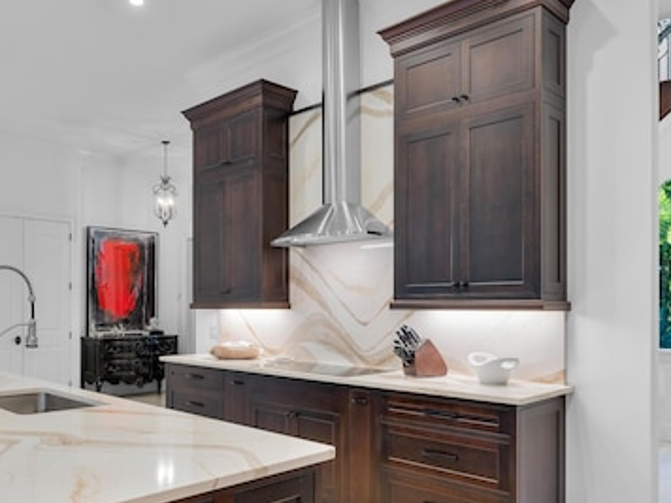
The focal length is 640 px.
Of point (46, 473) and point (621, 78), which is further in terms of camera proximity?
point (621, 78)

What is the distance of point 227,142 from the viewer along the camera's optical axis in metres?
4.81

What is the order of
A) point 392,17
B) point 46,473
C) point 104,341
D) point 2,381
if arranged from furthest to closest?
point 104,341 → point 392,17 → point 2,381 → point 46,473

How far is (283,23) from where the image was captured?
15.8 ft

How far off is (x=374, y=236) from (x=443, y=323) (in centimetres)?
67

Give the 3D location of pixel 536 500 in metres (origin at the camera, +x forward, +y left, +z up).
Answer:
(3.09, -0.95, -1.20)

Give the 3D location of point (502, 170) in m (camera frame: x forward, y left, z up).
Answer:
(3.31, -0.81, 0.39)

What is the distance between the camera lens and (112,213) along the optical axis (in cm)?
859

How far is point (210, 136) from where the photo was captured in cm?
495

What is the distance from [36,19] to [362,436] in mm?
3686

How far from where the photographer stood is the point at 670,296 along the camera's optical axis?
6.16 metres

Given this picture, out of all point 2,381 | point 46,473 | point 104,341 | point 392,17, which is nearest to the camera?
point 46,473

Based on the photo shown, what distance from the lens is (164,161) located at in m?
8.47

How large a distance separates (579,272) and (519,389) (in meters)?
0.68

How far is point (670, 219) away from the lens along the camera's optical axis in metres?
6.21

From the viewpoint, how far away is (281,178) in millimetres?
4677

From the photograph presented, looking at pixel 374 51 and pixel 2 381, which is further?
pixel 374 51

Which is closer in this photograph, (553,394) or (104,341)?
(553,394)

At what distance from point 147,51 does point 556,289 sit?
3.72m

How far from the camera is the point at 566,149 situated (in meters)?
3.47

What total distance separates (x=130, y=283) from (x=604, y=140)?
672 centimetres

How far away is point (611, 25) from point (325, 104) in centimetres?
171

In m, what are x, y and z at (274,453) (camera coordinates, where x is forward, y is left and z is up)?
(1.76, 0.18, -0.57)
